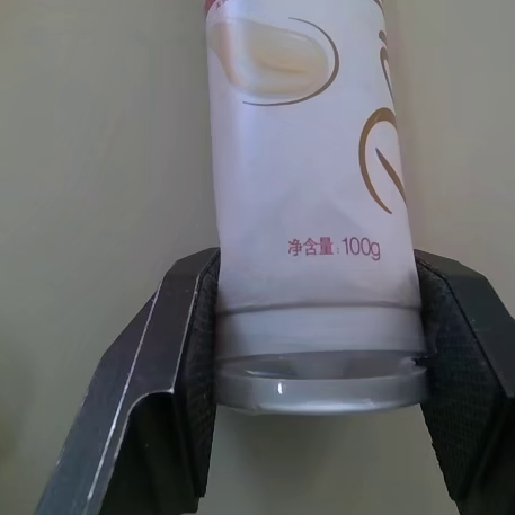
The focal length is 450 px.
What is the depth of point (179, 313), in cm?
7.1
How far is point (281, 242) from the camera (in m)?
0.082
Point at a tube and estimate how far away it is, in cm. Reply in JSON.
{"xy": [319, 331], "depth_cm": 7.5}
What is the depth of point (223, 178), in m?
0.093
